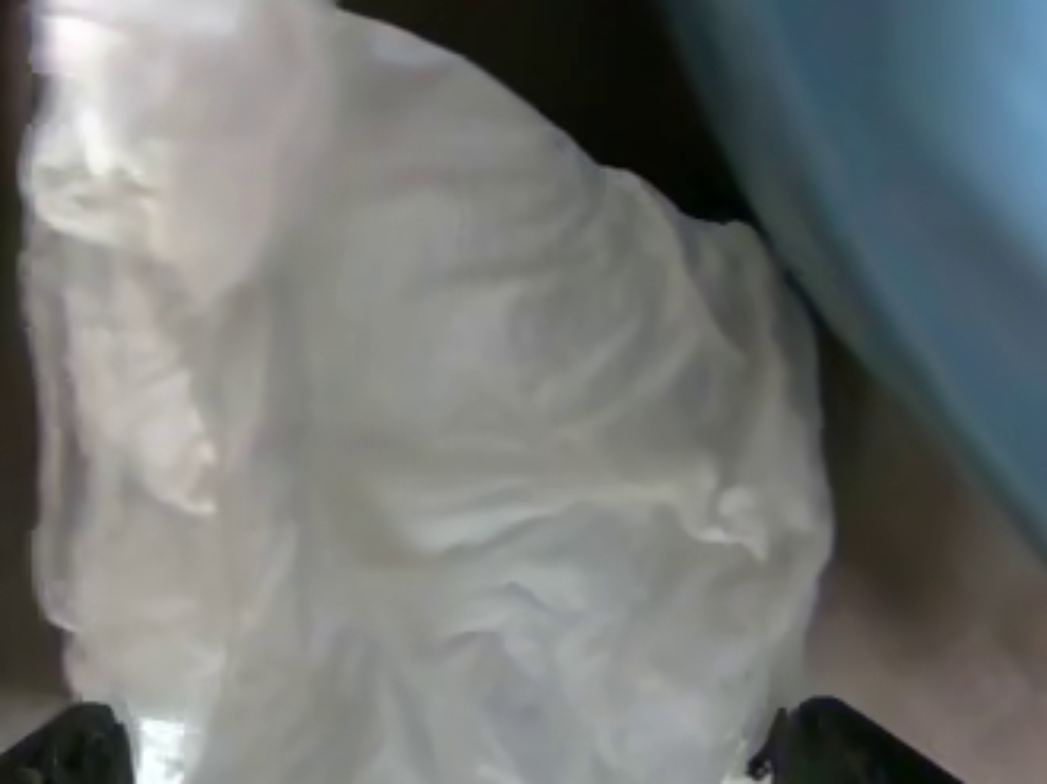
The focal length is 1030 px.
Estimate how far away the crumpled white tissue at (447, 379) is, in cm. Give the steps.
True size ≈ 7.2 cm
Edge pixels: (38, 398), (818, 362)
Apparent size = √((818 - 38)² + (398 - 362)²) = 781 px
Depth = focal length × true size / apparent size = 1030 × 7.2 / 781 = 9.5 cm
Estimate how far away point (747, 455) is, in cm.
9.2
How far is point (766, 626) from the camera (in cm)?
9.2
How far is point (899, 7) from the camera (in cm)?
9.8
